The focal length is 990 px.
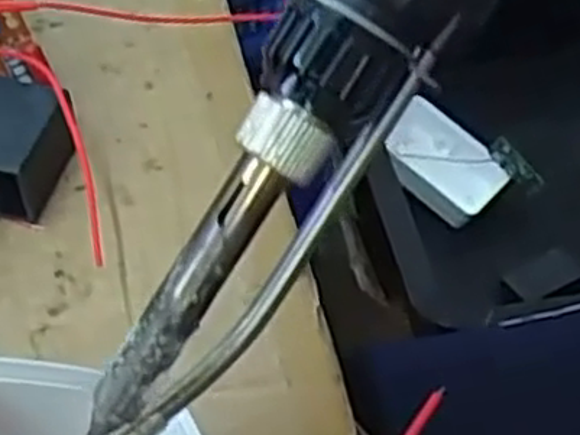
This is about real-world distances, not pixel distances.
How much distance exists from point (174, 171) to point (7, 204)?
40 millimetres

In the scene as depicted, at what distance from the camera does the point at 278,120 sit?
13.7cm

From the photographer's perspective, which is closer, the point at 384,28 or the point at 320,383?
the point at 384,28

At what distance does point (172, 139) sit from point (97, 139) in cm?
1.8

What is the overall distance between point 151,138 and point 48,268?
4.4 centimetres

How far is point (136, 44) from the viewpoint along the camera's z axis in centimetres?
26.1

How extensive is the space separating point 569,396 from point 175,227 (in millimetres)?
235

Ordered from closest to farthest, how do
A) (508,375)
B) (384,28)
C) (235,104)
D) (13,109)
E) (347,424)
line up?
(384,28), (347,424), (13,109), (235,104), (508,375)

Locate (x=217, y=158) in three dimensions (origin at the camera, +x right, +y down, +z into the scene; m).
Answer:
(-0.018, -0.014, 0.241)

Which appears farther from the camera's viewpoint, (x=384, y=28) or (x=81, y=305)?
(x=81, y=305)

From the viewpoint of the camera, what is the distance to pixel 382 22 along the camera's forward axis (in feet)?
0.44

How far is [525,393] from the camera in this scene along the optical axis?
0.41 m

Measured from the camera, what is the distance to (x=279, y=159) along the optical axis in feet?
0.45

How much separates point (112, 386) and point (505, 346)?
0.32 metres

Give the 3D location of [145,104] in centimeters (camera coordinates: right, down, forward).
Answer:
(-3.6, -2.8, 24.7)

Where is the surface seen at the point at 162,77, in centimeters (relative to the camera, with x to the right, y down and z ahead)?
(-3.3, -3.6, 25.3)

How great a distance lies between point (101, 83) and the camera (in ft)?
0.83

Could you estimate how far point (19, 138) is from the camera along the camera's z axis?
0.22 meters

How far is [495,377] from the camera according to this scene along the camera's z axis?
1.380 ft

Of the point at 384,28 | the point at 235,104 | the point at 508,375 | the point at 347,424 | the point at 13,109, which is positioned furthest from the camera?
the point at 508,375

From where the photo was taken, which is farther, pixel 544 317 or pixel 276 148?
pixel 544 317

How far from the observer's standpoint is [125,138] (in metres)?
0.24
